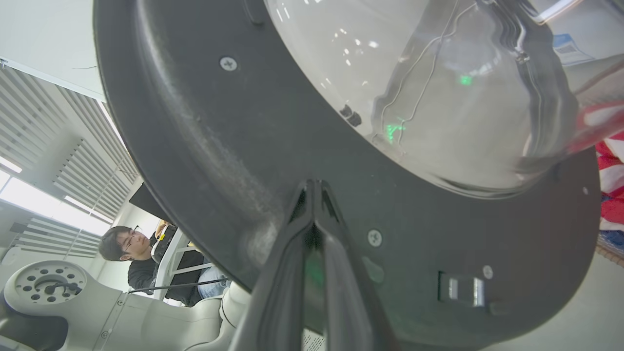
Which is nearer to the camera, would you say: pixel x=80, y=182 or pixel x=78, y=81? Pixel x=78, y=81.
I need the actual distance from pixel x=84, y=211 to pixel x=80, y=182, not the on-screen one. 0.42 m.
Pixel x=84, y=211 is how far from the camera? 3.25 m.
